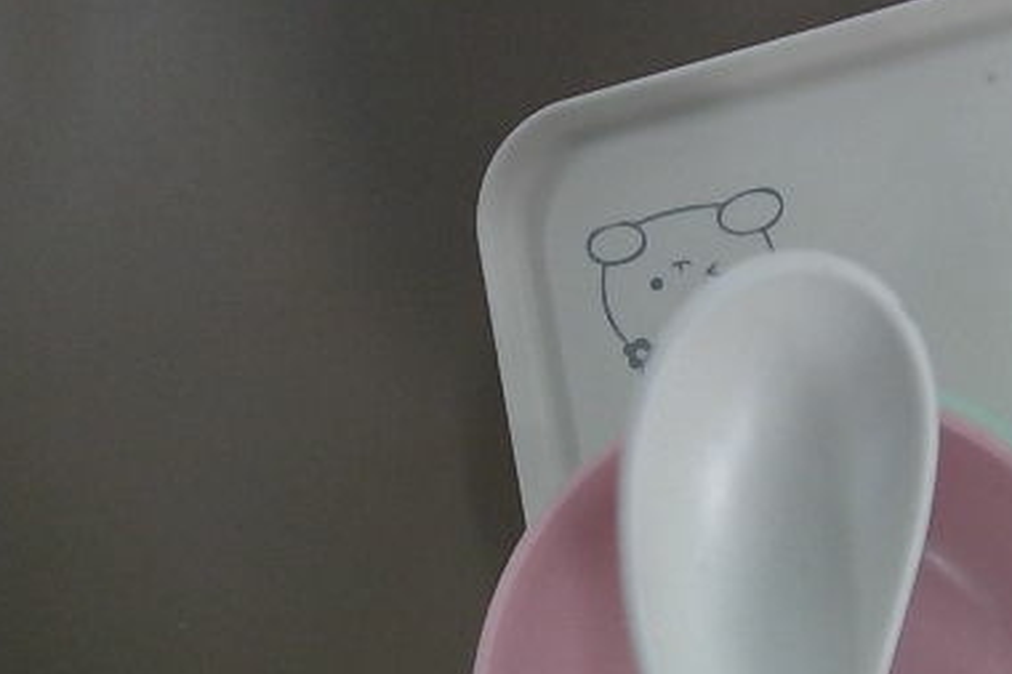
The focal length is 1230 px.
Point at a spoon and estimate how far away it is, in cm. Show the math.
Location: (778, 462)
Edge pixels: (623, 601), (894, 640)
Size in the image = sqrt((894 - 623)^2 + (640 - 601)^2) = 274 px
Actual size ≈ 3.7 cm
Depth = focal length * actual size / size in the image = 1230 * 3.7 / 274 = 16.6 cm
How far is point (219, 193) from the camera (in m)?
0.407
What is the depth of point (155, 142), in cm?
41.6
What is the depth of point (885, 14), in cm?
32.7
